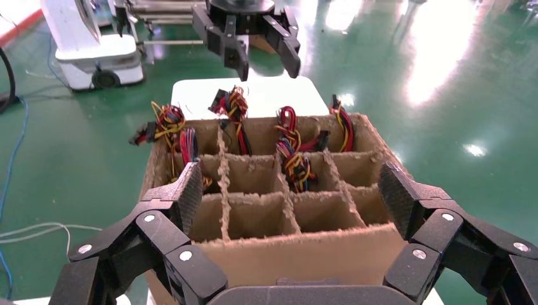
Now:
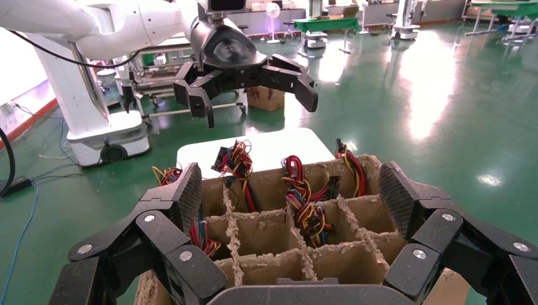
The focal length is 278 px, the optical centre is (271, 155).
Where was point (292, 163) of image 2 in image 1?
[286, 113]
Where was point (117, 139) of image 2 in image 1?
[109, 64]
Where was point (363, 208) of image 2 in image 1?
[346, 164]
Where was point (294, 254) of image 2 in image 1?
[278, 197]
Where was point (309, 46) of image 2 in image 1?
out of view
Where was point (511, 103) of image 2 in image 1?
[515, 77]
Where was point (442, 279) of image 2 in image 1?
hidden
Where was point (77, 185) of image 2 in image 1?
[68, 108]
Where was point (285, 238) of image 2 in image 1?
[271, 181]
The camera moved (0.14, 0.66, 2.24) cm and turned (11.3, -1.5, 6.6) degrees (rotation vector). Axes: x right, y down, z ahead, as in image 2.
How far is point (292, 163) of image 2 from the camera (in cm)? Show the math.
Match in image 1: (286, 113)
Lens distortion: small
Corrected for the turn = (286, 113) rotated by (-11.3, 1.5, -6.6) degrees = (291, 166)
Parallax in y = 166 - 163 = 3 px, too small to triangulate
Depth by eye ≈ 49.8 cm
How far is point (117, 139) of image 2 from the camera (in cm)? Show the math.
Match in image 1: (109, 64)
Lens distortion: small
Corrected for the turn = (109, 64) rotated by (-11.3, 1.5, -6.6) degrees = (118, 140)
Parallax in x = 118 - 117 = 1 px, too small to triangulate
Depth by eye ≈ 233.2 cm
